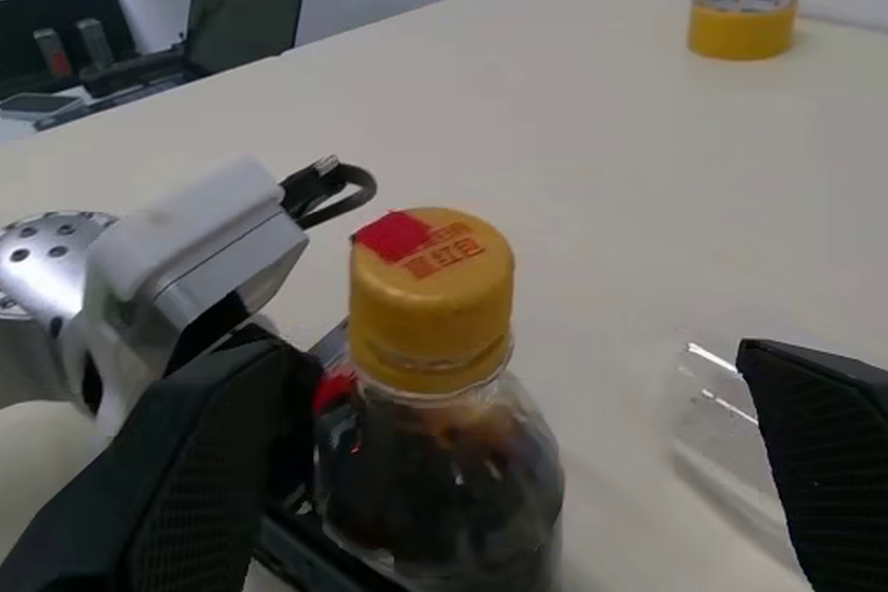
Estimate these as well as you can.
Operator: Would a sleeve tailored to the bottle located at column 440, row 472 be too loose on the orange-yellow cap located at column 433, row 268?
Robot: yes
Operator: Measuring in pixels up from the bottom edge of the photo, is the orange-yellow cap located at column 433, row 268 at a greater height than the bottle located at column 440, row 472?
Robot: yes
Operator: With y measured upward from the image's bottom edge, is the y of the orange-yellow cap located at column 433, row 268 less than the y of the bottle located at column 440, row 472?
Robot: no
